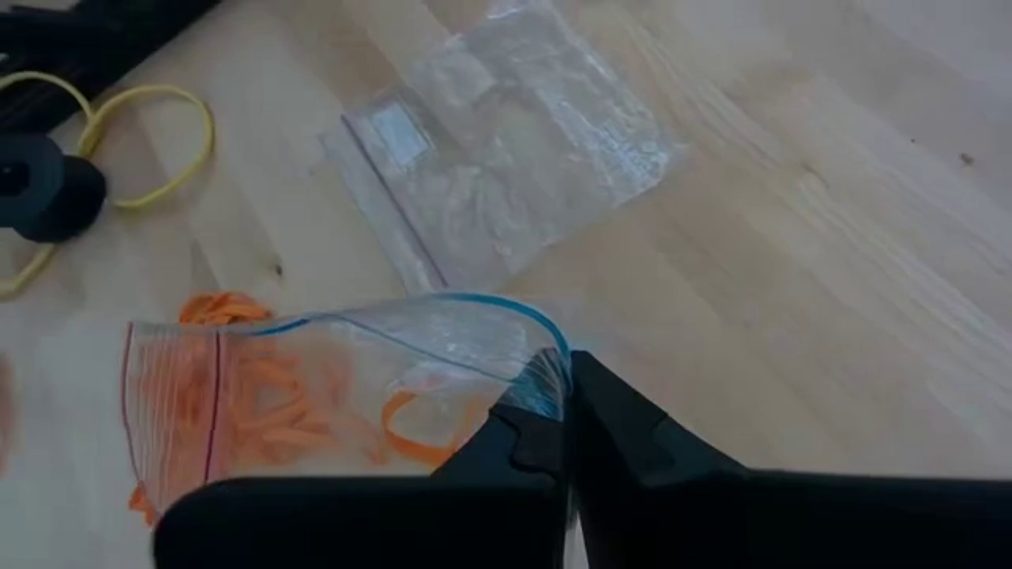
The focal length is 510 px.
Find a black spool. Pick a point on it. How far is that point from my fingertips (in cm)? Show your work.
Where the fingertips would meet: pixel (557, 374), depth: about 10.9 cm
Black spool: pixel (51, 182), depth: about 33.2 cm
Ahead = object depth - fingertip depth = 33.2 - 10.9 = 22.3 cm
Right of the fingertips: about -31.1 cm
Down from the fingertips: about -8.7 cm
Distance = sqrt(ahead^2 + right^2 + down^2) = sqrt(22.3^2 + (-31.1)^2 + (-8.7)^2) = 39.2 cm
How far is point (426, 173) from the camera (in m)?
0.309
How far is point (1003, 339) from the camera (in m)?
0.218
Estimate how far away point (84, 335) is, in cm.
33.2
